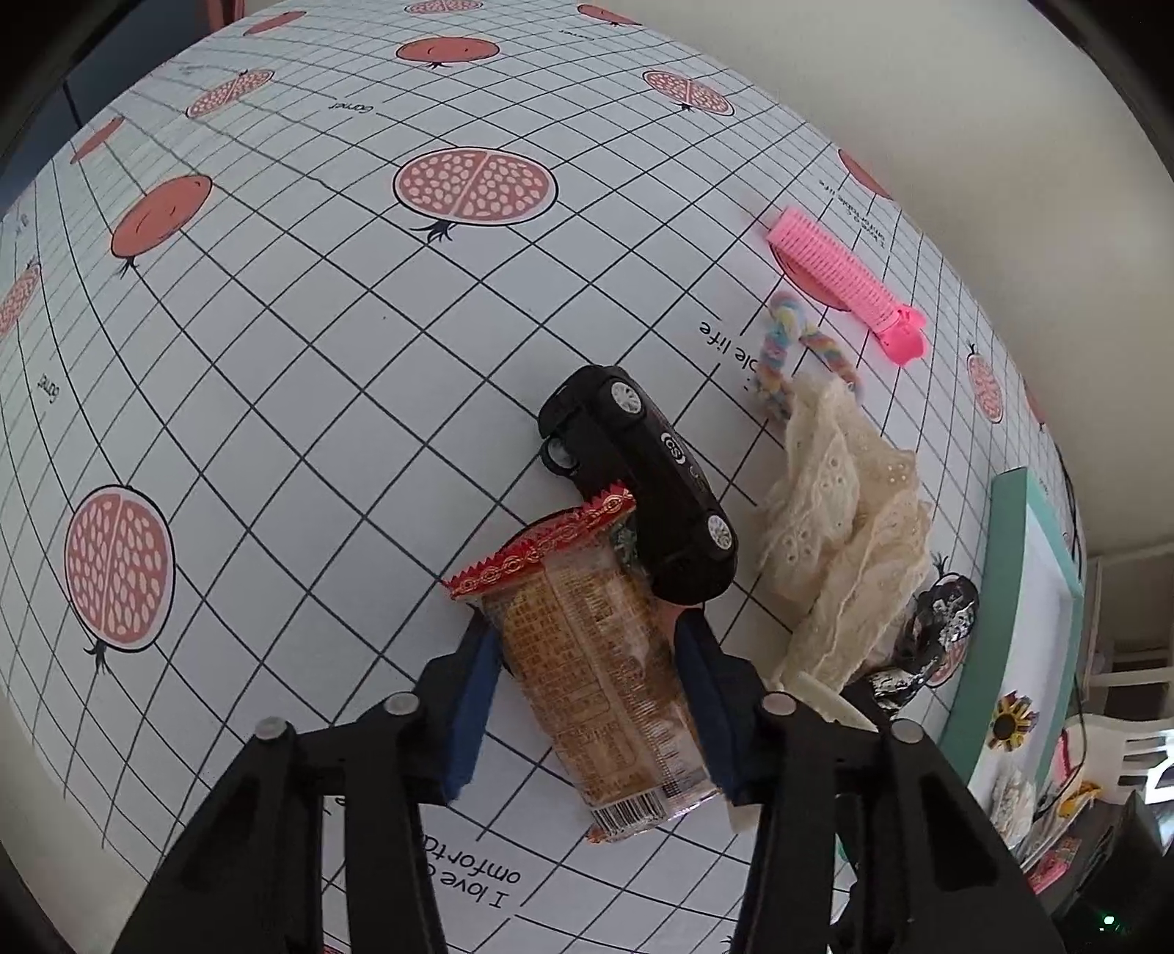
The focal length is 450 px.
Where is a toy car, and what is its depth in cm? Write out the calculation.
Pixel: (601, 425)
Opposite edges: (559, 387), (729, 585)
Size in pixels = sqrt((729 - 559)^2 + (585 - 387)^2) = 261 px
Real size ≈ 7.0 cm
Distance from the camera = focal length * real size / size in pixels = 450 * 7.0 / 261 = 12.1 cm
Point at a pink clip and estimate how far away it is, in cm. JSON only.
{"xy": [805, 240], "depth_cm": 17.7}
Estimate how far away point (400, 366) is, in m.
0.134
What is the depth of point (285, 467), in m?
0.119
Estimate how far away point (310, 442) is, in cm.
12.2
